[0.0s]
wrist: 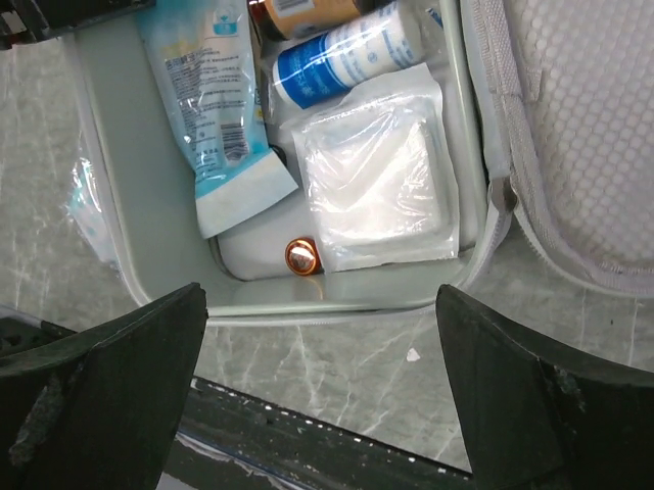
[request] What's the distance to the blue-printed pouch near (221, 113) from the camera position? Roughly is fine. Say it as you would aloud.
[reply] Twenty-six centimetres.
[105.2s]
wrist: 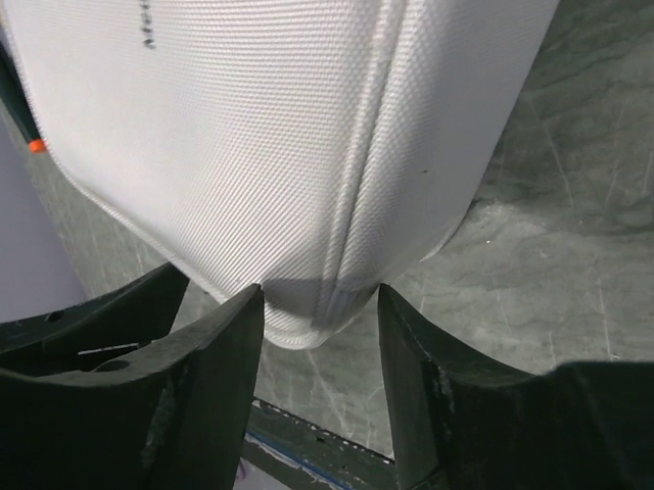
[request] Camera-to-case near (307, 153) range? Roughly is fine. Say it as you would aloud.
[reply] Eleven centimetres.
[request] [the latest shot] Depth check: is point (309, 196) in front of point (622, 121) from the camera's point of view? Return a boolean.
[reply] True
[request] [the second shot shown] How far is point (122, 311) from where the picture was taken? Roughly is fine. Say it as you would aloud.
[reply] Twenty-three centimetres.
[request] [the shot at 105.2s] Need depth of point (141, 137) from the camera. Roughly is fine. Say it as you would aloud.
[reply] Sixteen centimetres.
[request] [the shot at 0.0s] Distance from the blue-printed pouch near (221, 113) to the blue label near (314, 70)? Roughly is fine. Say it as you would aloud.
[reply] Seven centimetres.
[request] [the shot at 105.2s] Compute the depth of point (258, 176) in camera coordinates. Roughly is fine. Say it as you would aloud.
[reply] Thirteen centimetres.
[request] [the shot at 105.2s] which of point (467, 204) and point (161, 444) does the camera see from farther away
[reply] Point (467, 204).
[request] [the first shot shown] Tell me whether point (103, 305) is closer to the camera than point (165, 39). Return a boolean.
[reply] False
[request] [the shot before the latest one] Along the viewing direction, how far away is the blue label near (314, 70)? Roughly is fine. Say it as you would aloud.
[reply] Twenty-two centimetres.
